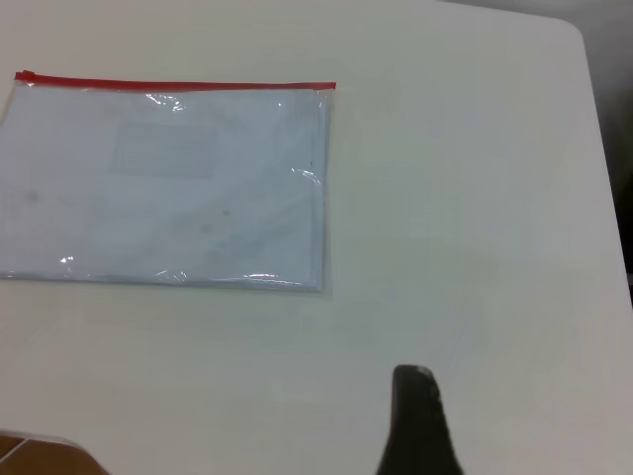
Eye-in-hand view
What's the depth to point (x=142, y=153)?
Around 56.3 cm
So is point (x=26, y=259) further from the camera than 100 cm, would you say? Write 1 for yes and 0 for no.
0
distance camera point (x=108, y=21)
Around 65.3 cm
I need to know: is point (x=191, y=458) nearer the camera than point (x=522, y=77) is? Write 1 for yes and 0 for no.
1
